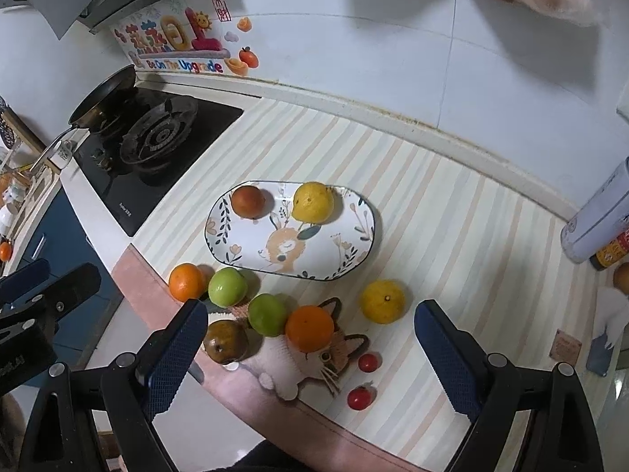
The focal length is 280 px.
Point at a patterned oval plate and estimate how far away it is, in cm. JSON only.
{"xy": [271, 243], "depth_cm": 43.8}
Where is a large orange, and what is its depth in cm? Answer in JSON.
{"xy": [310, 326], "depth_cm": 32.8}
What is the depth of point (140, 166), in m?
0.60
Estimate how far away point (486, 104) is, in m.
0.33
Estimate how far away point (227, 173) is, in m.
0.54
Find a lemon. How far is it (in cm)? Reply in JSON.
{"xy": [382, 300], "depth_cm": 31.9}
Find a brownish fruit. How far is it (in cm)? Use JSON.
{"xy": [248, 199], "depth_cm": 42.5}
